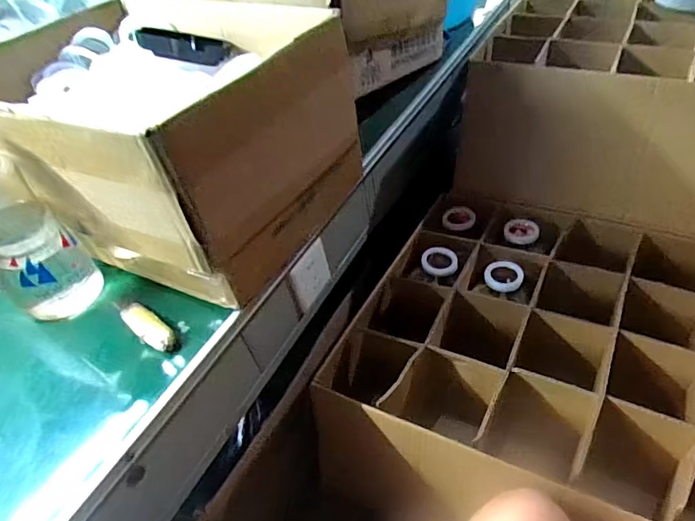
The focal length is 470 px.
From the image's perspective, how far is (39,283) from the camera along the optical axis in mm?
515

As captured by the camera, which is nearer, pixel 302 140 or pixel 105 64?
pixel 302 140

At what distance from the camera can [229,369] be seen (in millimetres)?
551

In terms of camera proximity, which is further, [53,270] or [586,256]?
[586,256]

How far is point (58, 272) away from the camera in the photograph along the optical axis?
532mm

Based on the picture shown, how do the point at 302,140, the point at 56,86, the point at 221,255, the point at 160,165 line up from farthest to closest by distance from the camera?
1. the point at 56,86
2. the point at 302,140
3. the point at 221,255
4. the point at 160,165

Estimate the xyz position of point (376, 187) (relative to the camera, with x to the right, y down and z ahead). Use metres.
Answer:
(0.053, -0.119, 0.814)

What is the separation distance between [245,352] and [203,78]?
346 millimetres

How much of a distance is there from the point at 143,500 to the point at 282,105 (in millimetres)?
407

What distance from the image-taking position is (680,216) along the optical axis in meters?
0.699

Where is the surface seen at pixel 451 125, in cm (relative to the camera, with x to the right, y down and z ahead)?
(21.0, -26.4, 95.8)

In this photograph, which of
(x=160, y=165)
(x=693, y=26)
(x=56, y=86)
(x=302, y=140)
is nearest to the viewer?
(x=160, y=165)

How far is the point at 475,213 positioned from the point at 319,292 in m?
0.300

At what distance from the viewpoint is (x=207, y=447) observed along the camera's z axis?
1.765 ft

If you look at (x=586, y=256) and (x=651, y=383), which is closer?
(x=651, y=383)

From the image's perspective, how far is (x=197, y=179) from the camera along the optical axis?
42.3 centimetres

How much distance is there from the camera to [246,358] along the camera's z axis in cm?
57.8

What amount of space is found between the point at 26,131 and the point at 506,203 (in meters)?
0.641

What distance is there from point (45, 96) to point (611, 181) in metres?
0.792

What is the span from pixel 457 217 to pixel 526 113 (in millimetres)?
196

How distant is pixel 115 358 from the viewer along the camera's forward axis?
0.622 meters

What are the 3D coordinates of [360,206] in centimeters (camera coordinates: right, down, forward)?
(2.4, -8.5, 78.1)

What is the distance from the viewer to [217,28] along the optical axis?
0.662 metres
